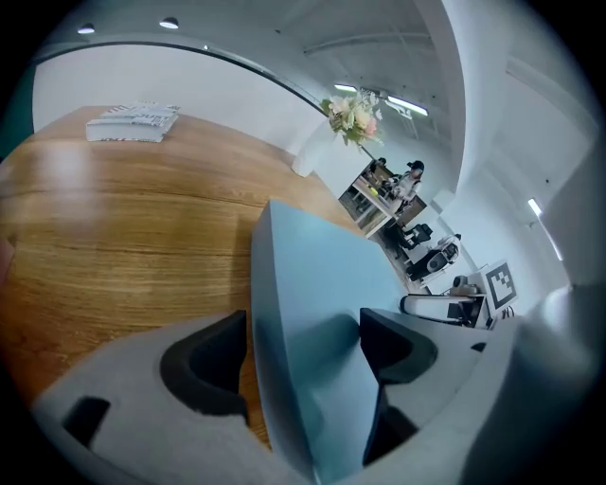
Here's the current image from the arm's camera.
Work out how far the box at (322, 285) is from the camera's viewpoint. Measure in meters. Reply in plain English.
The depth of the box at (322, 285) is 0.105 m.

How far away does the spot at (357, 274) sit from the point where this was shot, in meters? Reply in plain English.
The spot at (357, 274) is at a depth of 0.130 m.

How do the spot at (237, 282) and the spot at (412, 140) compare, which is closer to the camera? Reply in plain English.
Of the spot at (237, 282) and the spot at (412, 140), the lower depth value goes to the spot at (237, 282).

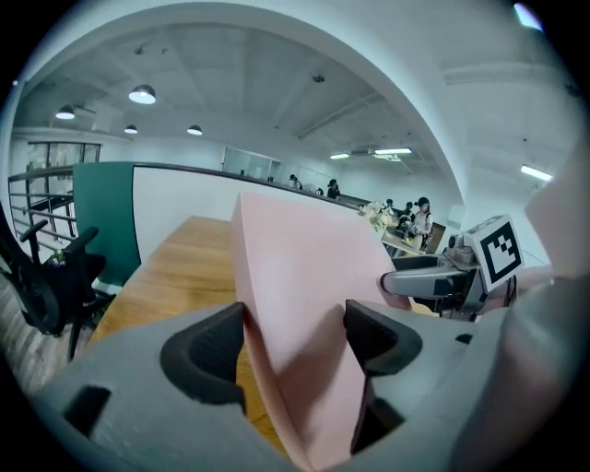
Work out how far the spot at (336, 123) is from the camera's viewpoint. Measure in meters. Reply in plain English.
The depth of the spot at (336, 123) is 3.596 m.

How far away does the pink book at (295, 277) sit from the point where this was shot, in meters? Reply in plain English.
The pink book at (295, 277) is at a depth of 0.094 m.

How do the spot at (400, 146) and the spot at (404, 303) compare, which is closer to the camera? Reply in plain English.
Of the spot at (400, 146) and the spot at (404, 303), the lower depth value goes to the spot at (404, 303).

